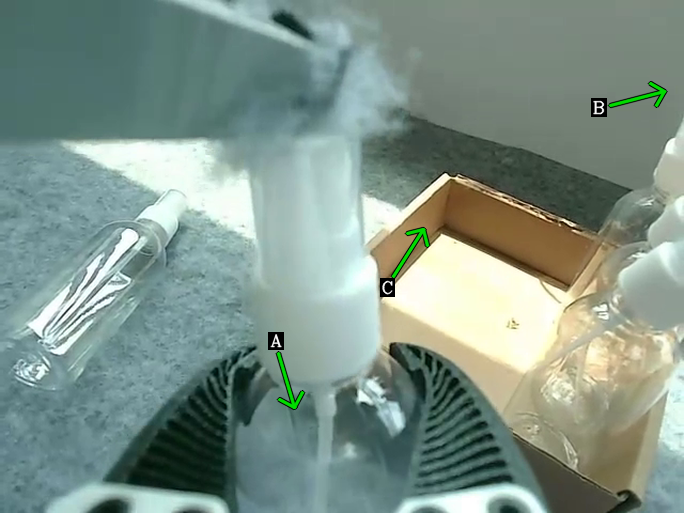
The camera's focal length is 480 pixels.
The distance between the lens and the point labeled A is 9.1 centimetres.
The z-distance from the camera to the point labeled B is 36.7 centimetres.
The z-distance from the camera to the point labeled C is 32.0 centimetres.
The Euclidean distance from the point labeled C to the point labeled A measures 24.0 centimetres.
